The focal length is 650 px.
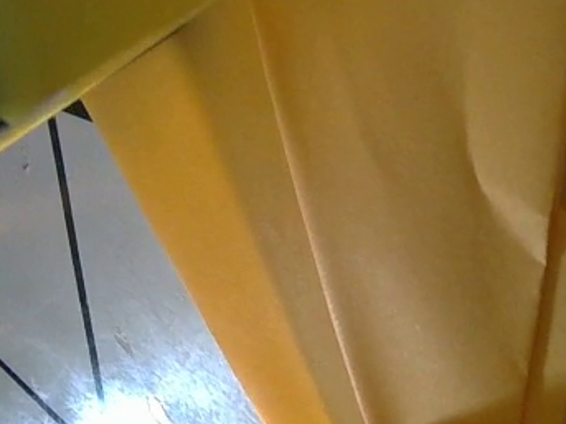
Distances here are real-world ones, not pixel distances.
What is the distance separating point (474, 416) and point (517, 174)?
31mm

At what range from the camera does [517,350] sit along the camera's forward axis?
0.068 m

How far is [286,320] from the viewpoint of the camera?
0.323 feet

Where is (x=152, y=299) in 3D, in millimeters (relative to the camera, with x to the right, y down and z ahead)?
(-25, 17, 128)

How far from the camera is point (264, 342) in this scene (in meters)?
0.103

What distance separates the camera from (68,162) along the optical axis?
0.138 meters

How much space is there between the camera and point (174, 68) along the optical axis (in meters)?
0.098

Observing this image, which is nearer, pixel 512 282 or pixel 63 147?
pixel 512 282

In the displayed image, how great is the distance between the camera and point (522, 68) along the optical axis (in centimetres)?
5.9

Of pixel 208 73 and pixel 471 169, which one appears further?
pixel 208 73

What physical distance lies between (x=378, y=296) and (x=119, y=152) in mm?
57

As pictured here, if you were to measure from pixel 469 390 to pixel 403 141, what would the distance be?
0.030 meters

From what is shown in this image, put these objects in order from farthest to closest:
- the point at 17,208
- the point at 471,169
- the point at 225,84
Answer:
the point at 17,208, the point at 225,84, the point at 471,169

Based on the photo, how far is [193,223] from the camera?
0.108 metres

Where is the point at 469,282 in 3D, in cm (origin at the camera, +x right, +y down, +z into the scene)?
(2.1, 0.8, 7.0)

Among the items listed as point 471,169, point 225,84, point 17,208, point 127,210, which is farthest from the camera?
point 17,208

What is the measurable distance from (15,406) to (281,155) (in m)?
0.180

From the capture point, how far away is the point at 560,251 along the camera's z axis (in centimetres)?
6.1

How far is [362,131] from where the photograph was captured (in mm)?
75

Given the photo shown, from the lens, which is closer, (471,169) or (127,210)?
(471,169)

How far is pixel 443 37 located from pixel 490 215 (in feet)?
0.061

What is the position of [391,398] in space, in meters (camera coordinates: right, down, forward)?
(0.014, 0.025, 0.084)
